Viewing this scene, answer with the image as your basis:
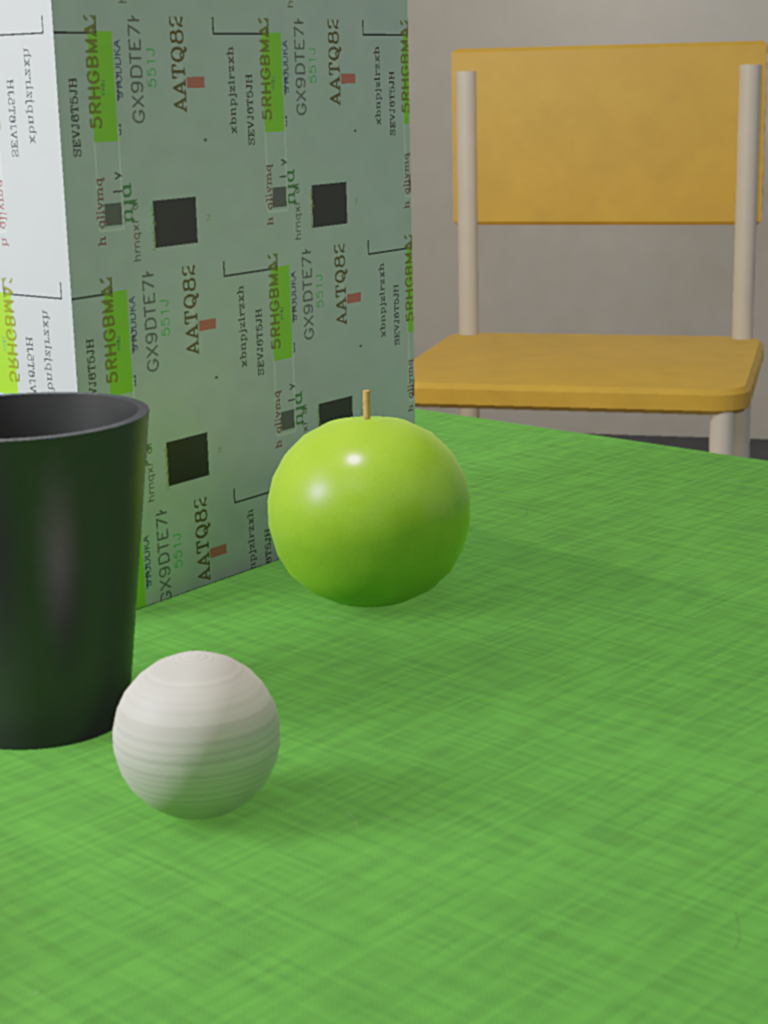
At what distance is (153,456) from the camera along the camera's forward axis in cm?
60.9

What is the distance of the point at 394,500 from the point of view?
1.888 feet

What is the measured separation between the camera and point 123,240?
0.58 m

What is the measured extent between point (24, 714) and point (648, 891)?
188mm

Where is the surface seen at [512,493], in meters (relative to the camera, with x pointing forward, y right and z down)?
(0.771, 0.058, -0.008)

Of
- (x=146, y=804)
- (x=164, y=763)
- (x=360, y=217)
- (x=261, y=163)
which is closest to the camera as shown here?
(x=164, y=763)

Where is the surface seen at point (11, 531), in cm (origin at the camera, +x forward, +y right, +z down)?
(46.3, -10.1, 0.5)

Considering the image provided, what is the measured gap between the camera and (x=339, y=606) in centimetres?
61.3

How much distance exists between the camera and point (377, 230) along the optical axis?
69.4 centimetres

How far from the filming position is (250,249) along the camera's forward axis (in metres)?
0.64

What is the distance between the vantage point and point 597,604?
608 mm

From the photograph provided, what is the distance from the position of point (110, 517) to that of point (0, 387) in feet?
0.47

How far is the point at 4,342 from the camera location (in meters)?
0.59

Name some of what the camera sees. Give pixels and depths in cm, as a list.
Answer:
- ball (196, 735): 41.7 cm

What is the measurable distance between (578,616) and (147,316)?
0.18m

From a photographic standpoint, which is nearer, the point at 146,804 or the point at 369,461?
the point at 146,804

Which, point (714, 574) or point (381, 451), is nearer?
point (381, 451)

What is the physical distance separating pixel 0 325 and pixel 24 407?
0.08m
